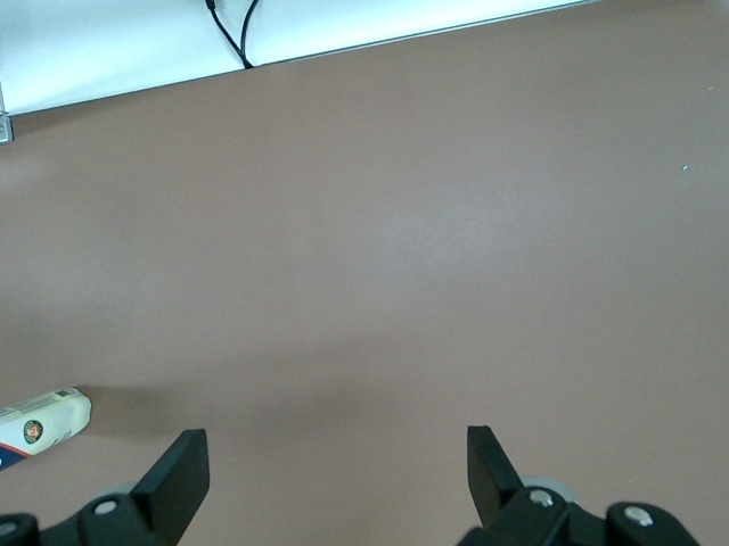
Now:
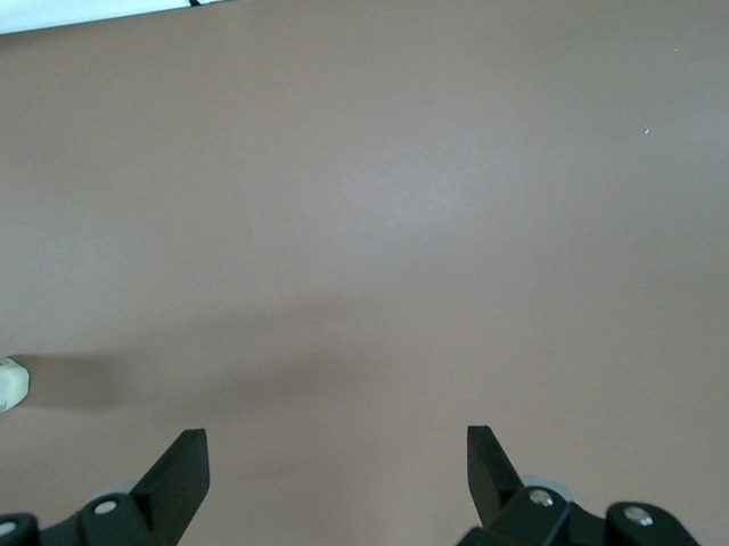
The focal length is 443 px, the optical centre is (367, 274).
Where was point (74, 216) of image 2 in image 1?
[137, 257]
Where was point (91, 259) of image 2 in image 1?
[150, 297]
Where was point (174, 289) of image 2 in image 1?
[224, 325]
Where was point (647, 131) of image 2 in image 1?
[684, 167]
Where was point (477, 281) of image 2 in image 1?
[515, 317]
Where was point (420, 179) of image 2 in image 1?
[457, 218]
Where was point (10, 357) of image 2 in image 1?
[76, 387]
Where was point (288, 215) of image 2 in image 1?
[331, 254]
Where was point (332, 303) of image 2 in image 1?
[372, 338]
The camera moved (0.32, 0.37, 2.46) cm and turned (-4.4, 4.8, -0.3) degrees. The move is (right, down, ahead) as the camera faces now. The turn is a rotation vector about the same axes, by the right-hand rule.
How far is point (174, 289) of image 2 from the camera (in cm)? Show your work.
In image 1: (224, 325)
Lens distortion: small
With the camera's turn undone = (224, 325) rotated by (4.4, -4.8, 0.3) degrees = (183, 291)
Parallax in x = 183 - 174 = 9 px, too small to triangulate
Depth ≈ 62.4 cm
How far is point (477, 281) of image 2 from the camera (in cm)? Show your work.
In image 1: (515, 317)
Lens distortion: small
With the camera's turn undone = (515, 317) rotated by (4.4, -4.8, 0.3) degrees = (474, 283)
Parallax in x = 474 - 477 = -3 px, too small to triangulate
Depth ≈ 63.6 cm
